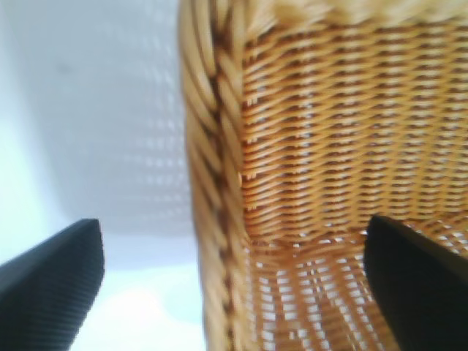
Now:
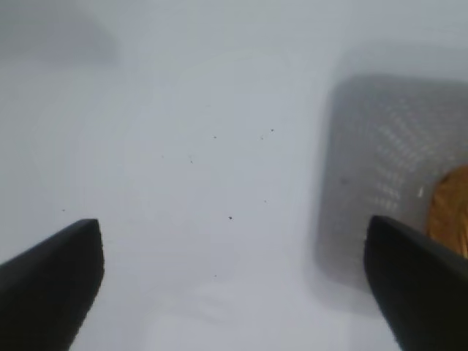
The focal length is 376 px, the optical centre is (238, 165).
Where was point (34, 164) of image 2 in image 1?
out of view
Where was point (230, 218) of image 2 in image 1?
out of view
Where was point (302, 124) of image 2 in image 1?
out of view
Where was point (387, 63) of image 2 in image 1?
out of view
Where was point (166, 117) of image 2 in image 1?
out of view
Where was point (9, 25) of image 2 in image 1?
out of view
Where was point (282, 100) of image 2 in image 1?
out of view
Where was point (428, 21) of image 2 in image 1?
out of view
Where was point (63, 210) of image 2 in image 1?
out of view
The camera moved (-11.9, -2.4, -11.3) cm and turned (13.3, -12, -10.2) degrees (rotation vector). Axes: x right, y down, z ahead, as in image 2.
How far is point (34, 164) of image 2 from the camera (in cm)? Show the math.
Same point in image 1: out of view, so can't triangulate
Estimated depth ≈ 30.8 cm
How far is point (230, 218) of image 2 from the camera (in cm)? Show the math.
Same point in image 1: out of view, so can't triangulate
Estimated depth ≈ 31.8 cm
